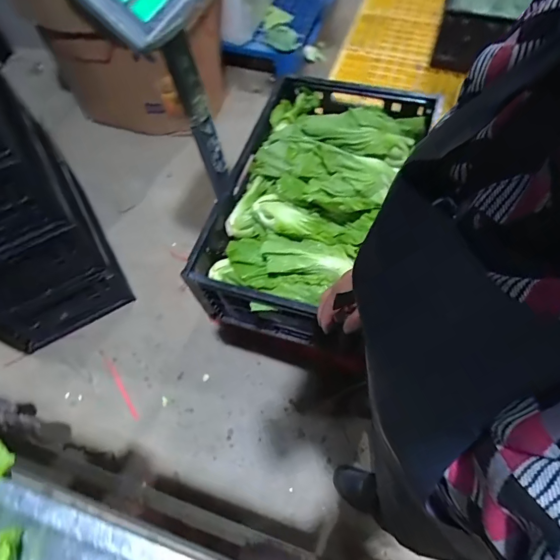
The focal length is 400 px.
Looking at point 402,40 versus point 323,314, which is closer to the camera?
point 323,314

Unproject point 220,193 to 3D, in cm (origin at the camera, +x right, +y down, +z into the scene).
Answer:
(-13.0, -18.9, 88.4)

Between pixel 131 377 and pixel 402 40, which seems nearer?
pixel 131 377

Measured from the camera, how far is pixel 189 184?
68.49 inches

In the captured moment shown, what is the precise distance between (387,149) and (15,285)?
95.9 centimetres

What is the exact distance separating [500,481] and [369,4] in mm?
2263

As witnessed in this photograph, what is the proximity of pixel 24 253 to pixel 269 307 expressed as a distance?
2.045 ft

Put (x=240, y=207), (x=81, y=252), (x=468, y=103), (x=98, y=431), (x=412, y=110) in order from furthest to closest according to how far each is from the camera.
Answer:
(x=98, y=431), (x=81, y=252), (x=412, y=110), (x=240, y=207), (x=468, y=103)

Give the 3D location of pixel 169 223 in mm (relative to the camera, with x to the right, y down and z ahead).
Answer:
(-396, -202, 1446)

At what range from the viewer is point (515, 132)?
21.9 centimetres

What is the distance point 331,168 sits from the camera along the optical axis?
0.778m

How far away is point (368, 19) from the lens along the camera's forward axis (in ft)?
6.107

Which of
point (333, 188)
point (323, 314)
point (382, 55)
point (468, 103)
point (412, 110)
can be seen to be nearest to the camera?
point (468, 103)

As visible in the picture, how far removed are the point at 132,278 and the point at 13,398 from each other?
0.483 metres

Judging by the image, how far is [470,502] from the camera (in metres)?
0.202

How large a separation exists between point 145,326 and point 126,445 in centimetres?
36.7

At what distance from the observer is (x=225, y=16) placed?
1657 millimetres

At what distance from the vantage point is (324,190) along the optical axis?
0.769m

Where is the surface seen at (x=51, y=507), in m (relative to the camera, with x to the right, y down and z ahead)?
(-0.239, 0.238, 0.420)

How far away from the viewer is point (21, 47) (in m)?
1.440

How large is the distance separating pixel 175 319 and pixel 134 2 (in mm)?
971

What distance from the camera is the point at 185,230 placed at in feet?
4.859

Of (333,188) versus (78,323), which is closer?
(333,188)
